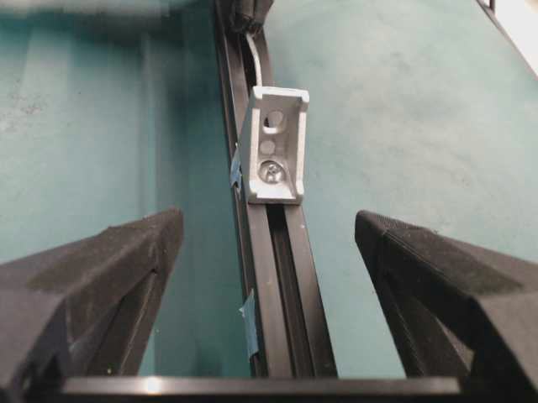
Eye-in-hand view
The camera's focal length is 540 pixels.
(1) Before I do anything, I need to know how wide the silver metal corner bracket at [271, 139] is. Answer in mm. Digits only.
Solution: 23
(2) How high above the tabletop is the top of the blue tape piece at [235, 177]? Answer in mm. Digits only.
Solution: 34
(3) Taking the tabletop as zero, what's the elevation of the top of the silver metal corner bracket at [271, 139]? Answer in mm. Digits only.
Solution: 64
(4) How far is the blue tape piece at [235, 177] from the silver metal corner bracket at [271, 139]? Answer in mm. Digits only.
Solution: 20
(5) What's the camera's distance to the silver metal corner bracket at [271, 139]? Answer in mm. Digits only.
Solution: 187
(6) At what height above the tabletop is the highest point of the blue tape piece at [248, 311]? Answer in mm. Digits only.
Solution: 30
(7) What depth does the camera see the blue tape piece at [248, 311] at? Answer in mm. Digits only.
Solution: 165
